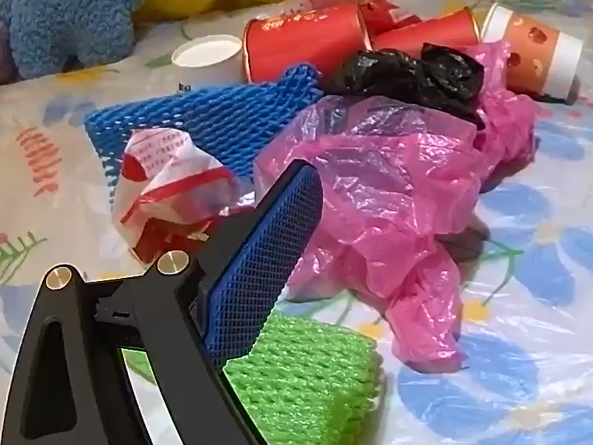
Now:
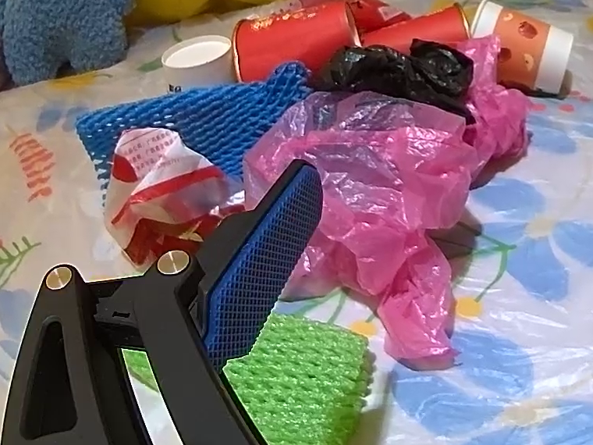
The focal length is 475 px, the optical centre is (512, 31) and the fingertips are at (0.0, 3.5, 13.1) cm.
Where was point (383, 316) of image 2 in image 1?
[391, 319]
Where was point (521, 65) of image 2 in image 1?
[530, 70]
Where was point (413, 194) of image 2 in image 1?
[424, 199]
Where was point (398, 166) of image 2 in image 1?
[409, 172]
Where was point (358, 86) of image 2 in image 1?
[370, 91]
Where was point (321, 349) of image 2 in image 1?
[329, 351]
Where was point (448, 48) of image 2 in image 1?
[458, 53]
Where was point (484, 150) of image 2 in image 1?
[493, 155]
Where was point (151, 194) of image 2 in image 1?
[161, 194]
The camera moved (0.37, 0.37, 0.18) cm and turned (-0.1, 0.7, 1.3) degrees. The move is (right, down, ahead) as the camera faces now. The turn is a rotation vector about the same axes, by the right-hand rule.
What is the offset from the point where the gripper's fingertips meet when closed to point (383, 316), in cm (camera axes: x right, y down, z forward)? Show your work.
Match in image 1: (391, 319)
Lens distortion: too large to triangulate
Depth ≈ 17.3 cm
Right of the camera ≈ -5.6 cm
Down from the camera ≈ 12.3 cm
Offset = (right, down, depth) − fingertips = (-5.6, 12.3, 17.3) − (0.0, 3.5, 13.1) = (-5.6, 8.8, 4.2) cm
Between the fingers? no
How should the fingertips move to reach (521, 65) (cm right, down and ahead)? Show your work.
Match in image 1: (530, 70)
Lens distortion: small
Corrected for the turn = (530, 70) rotated by (0.1, -0.7, -1.3) degrees = (525, 69)
Shift in x = 525 − 521 = 4 px, too small to triangulate
Depth ≈ 37.0 cm
Right of the camera = (x − centre x) × depth ÷ focal length = (521 − 512) × 37.0 ÷ 475 = 0.7 cm
Down from the camera = (y − centre y) × depth ÷ focal length = (65 − 31) × 37.0 ÷ 475 = 2.6 cm
Offset = (right, down, depth) − fingertips = (0.7, 2.6, 37.0) − (0.0, 3.5, 13.1) = (0.7, -0.9, 23.9) cm
Between the fingers? no
